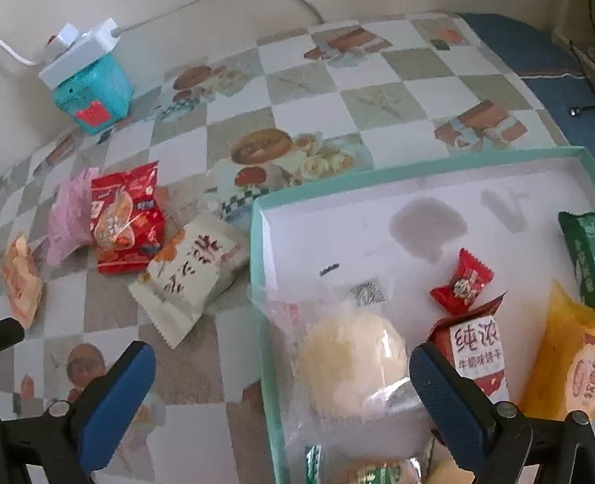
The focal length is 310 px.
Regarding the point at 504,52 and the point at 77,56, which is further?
the point at 504,52

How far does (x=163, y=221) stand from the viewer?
22.9 cm

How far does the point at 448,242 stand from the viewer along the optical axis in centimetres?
18.6

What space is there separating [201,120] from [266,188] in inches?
4.76

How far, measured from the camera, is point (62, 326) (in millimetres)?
213

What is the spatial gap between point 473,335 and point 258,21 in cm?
40.2

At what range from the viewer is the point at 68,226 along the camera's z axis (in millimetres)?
216

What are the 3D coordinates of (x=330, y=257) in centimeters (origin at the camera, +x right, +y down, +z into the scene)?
(2.1, 1.0, 19.6)

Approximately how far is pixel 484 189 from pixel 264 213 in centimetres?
16.4

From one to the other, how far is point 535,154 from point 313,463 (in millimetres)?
256

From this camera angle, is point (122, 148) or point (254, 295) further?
point (122, 148)

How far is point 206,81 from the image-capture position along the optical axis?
1.032ft

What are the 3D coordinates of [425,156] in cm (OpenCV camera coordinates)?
(9.9, -6.6, 21.7)

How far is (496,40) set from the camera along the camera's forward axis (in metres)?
0.28

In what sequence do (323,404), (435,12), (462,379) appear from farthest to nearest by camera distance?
(435,12)
(323,404)
(462,379)

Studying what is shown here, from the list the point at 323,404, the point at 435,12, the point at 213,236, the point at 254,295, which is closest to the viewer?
the point at 323,404

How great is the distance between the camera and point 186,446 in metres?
0.16

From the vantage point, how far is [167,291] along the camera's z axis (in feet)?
0.62

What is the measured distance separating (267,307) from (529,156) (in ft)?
0.72

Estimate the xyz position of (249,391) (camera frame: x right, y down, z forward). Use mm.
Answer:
(-28, 91, 171)

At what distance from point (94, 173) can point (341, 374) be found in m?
0.30

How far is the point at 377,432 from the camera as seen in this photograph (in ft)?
0.48

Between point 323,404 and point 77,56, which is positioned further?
point 77,56
